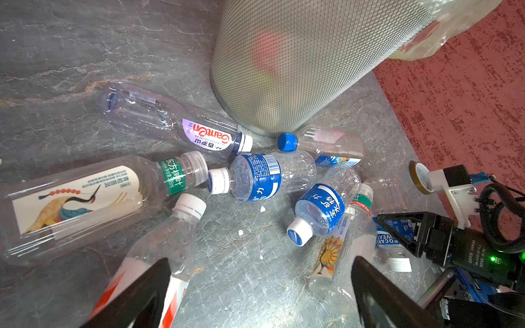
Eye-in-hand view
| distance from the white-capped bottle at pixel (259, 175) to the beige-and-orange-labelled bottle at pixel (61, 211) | 7.1 inches |
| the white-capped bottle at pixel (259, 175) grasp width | 2.2 inches |
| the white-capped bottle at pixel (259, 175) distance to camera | 9.2 inches |
